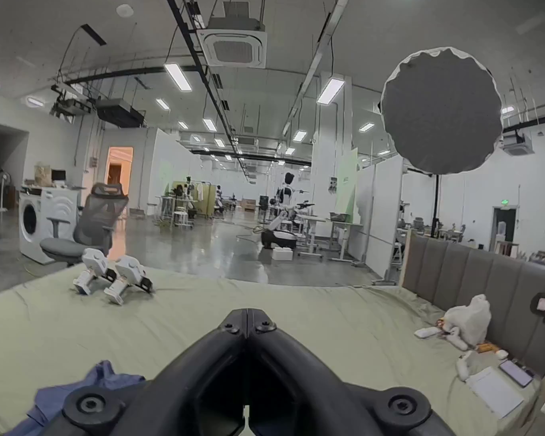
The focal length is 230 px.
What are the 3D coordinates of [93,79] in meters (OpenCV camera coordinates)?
(-4.562, -3.661, 3.876)

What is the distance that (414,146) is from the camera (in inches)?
49.37

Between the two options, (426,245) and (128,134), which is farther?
(128,134)

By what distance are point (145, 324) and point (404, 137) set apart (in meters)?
1.673

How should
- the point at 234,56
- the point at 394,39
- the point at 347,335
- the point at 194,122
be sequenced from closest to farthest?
the point at 347,335
the point at 234,56
the point at 394,39
the point at 194,122

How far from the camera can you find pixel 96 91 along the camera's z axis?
507.5 centimetres

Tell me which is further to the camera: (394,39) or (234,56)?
(394,39)

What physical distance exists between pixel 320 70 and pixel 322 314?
663.8cm

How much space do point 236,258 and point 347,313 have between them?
2818mm

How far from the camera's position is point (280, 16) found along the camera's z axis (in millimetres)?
3791

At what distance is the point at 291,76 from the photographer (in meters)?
6.165

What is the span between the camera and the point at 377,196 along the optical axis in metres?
3.487

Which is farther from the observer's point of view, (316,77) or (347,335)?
(316,77)

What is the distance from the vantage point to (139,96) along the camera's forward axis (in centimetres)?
606.6

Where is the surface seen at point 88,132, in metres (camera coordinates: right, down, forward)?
(-5.879, -2.797, 5.308)

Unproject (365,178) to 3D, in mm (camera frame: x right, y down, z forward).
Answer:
(1761, -724, 4018)

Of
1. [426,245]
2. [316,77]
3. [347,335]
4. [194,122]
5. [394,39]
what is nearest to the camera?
[347,335]

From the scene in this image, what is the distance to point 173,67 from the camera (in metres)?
3.533

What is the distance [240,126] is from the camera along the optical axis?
7929 millimetres

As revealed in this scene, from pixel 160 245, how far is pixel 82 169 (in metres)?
4.813

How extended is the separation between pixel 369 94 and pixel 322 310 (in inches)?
296.15

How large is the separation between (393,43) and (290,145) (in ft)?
15.446

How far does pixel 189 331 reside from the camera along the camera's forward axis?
662mm
